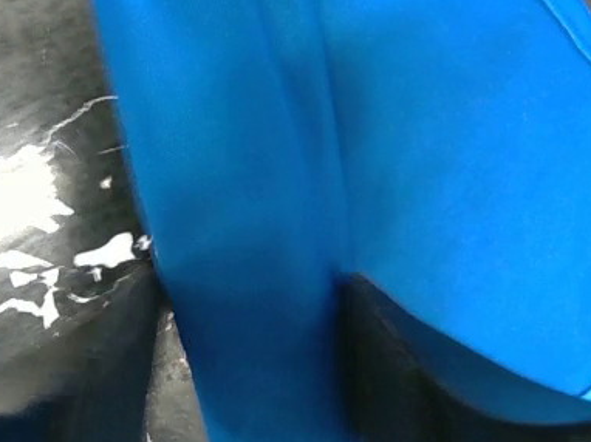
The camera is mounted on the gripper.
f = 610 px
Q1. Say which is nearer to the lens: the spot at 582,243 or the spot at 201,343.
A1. the spot at 201,343

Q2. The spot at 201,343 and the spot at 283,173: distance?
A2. 1.6 inches

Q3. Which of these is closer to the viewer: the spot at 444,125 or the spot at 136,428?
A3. the spot at 136,428

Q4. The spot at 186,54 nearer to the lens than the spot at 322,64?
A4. yes

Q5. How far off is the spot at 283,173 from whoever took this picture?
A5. 4.8 inches

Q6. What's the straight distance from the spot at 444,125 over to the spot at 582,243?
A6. 2.2 inches

